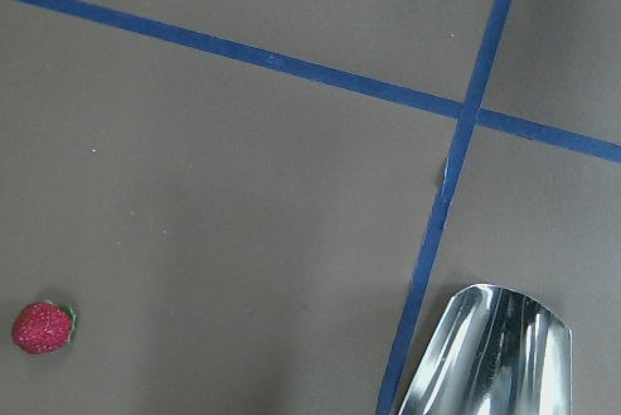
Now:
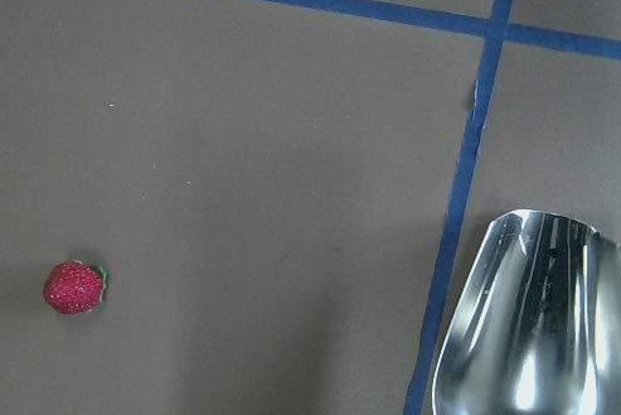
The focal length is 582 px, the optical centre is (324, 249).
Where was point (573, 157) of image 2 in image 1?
[531, 238]
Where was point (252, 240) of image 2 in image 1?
[223, 292]
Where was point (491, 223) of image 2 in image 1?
[453, 295]
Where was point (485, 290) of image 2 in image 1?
[443, 357]
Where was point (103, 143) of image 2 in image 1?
[83, 186]
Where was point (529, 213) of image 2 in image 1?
[488, 288]
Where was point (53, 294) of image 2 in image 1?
[22, 337]
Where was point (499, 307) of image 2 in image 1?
[455, 373]
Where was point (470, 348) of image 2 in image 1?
[425, 411]
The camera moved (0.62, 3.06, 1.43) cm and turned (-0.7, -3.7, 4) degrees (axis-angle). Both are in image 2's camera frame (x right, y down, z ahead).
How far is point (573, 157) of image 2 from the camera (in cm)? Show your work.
Same point in image 1: (531, 238)
Lens distortion: small
Corrected for the turn = (531, 238) rotated by (0.7, 3.7, -4) degrees = (573, 214)
Shift in y = 214 − 157 = 57 px
Pixels from centre = 214 − 249 = -35 px
Depth = (focal length × move down − pixels from centre × move ahead) / shift = (582 × 3.06 − (-35) × 1.43) / 57 = (1780.92 − (-50.05)) / 57 = 1830.97 / 57 = 32.1 cm
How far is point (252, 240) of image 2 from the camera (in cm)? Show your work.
Same point in image 1: (223, 292)
Lens distortion: small
Corrected for the turn = (223, 292) rotated by (0.7, 3.7, -4) degrees = (264, 290)
Shift in y = 290 − 240 = 50 px
Pixels from centre = 290 − 249 = 41 px
Depth = (focal length × move down − pixels from centre × move ahead) / shift = (582 × 3.06 − 41 × 1.43) / 50 = (1780.92 − 58.63) / 50 = 1722.29 / 50 = 34.4 cm
